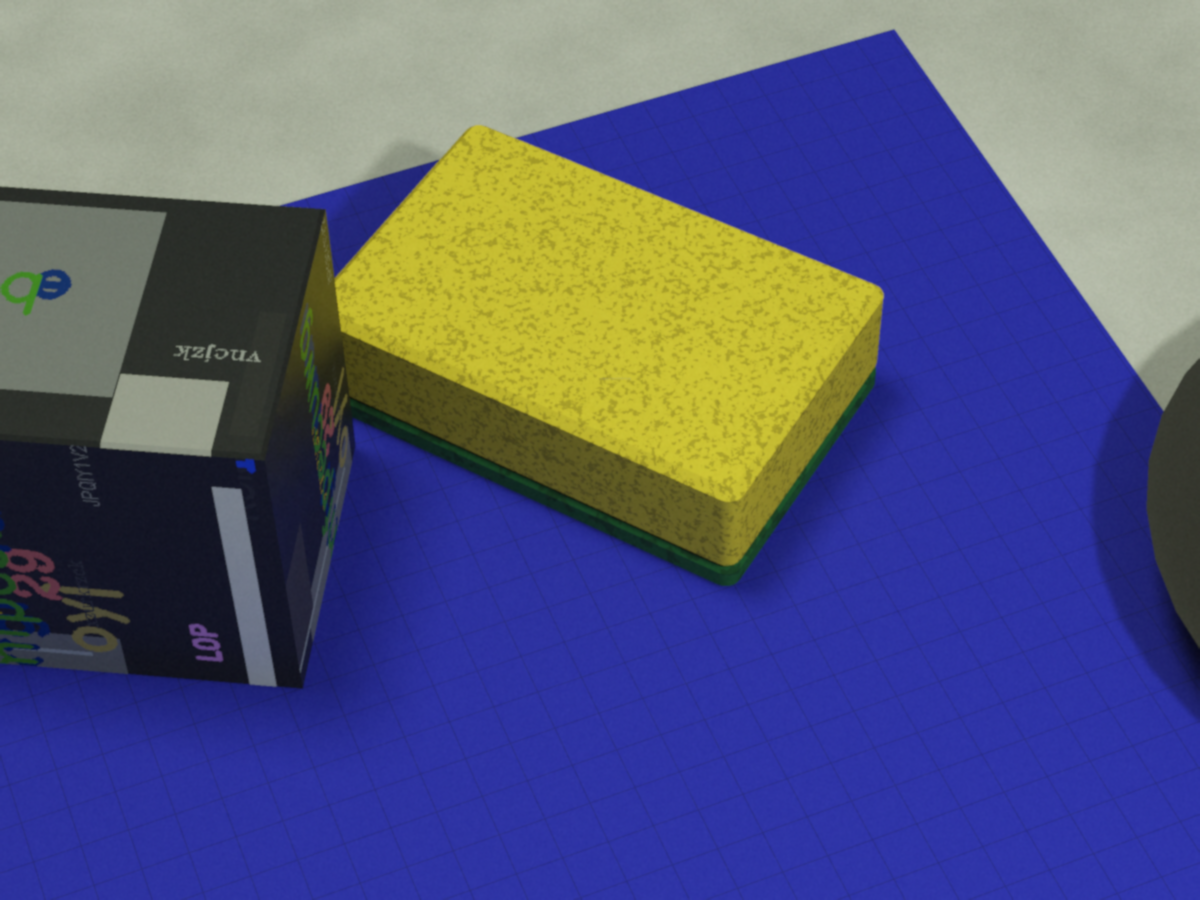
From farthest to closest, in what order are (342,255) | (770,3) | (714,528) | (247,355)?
(770,3) → (342,255) → (714,528) → (247,355)

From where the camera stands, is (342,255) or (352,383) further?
(342,255)

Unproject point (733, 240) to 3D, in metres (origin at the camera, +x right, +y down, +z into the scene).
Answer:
(0.028, -0.045, 0.584)

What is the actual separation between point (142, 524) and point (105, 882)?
69 millimetres

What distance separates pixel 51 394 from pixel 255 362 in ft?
0.123

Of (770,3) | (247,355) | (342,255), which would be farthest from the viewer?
(770,3)

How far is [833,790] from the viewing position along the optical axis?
532 millimetres

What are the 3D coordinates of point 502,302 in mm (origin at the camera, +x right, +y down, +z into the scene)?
(-20, -31, 573)

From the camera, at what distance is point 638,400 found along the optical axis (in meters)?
0.555

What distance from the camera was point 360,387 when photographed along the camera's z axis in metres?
0.582

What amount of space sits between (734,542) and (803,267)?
6.5 centimetres

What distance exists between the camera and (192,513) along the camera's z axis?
0.507 meters

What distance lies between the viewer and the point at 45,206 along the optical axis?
533mm

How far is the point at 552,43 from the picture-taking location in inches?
26.51

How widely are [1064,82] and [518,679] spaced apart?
21.8cm

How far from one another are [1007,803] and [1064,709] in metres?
0.025

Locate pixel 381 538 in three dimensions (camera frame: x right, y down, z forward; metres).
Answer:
(-0.046, 0.018, 0.572)

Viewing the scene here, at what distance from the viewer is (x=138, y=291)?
0.518 meters

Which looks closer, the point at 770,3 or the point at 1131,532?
the point at 1131,532

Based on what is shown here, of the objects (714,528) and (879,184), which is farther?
(879,184)

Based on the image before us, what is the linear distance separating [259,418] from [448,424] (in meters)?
0.082

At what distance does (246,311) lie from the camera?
51.4cm

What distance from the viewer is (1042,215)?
63.4 cm
